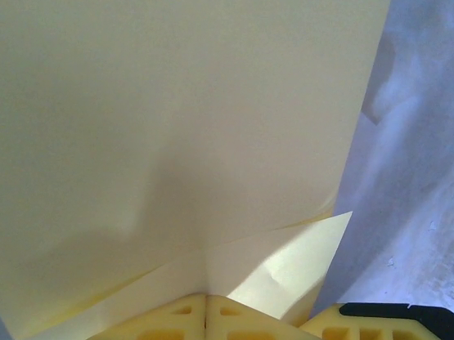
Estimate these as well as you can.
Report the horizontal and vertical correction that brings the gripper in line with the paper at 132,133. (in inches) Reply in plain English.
Needs 0.6 inches left and 2.2 inches up to point at the paper at 132,133.

